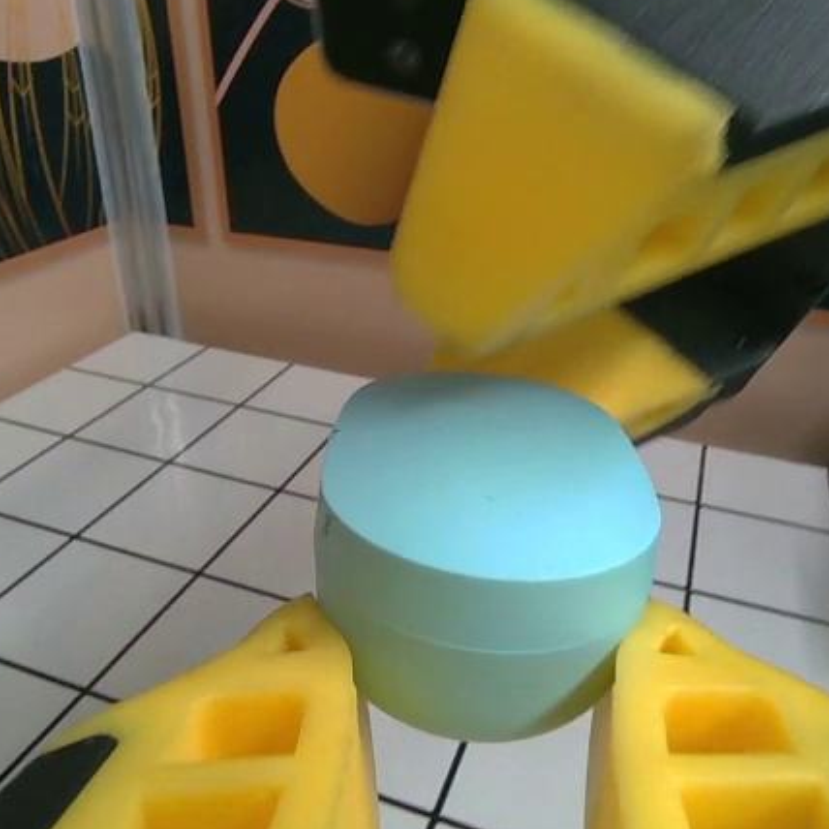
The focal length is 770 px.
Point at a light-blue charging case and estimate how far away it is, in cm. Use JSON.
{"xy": [489, 525], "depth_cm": 7.5}
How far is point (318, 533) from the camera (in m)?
0.083
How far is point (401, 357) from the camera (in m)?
0.799
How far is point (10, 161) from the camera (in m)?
0.671
